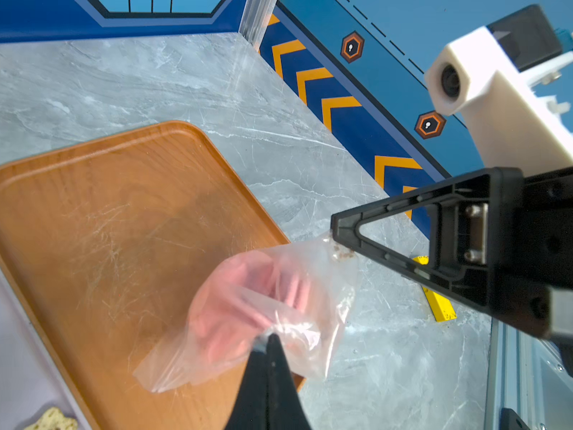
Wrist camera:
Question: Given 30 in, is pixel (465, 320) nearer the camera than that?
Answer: Yes.

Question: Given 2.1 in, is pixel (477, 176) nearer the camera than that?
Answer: No.

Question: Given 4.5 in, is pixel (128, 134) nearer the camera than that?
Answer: No.

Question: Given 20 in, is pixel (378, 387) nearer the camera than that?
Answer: Yes.

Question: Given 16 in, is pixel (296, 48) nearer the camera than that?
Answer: No.

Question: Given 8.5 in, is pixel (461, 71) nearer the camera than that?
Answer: Yes.

